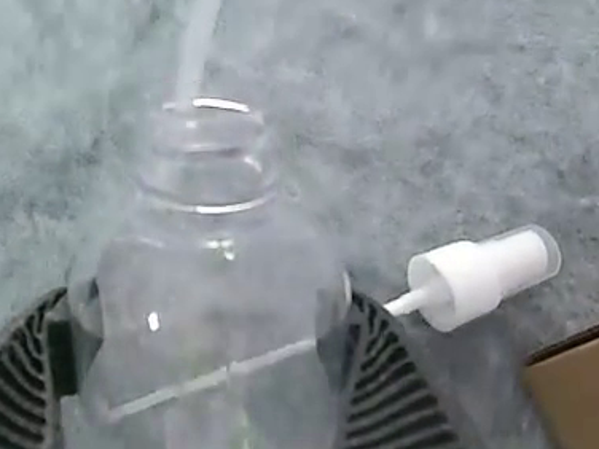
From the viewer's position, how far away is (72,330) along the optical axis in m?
0.121

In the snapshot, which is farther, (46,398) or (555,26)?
(555,26)

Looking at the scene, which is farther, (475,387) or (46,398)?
(475,387)

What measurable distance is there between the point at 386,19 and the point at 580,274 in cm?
11.5

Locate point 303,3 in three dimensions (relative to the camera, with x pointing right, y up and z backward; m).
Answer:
(0.002, 0.084, -0.270)

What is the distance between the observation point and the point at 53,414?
9.9 centimetres

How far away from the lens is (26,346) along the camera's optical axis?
10.9cm

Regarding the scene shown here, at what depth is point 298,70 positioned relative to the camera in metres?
0.259

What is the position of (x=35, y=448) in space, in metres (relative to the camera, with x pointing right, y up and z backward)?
(-0.034, -0.029, -0.092)

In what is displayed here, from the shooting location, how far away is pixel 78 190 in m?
0.225

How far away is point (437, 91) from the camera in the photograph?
26.7 cm

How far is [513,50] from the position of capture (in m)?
0.281

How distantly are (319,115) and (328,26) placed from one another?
40 millimetres

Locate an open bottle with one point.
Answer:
[203, 223]

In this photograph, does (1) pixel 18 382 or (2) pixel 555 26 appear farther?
(2) pixel 555 26

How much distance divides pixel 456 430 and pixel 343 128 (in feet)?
0.549

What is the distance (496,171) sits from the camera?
0.260 metres

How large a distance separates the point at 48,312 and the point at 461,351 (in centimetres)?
14.8
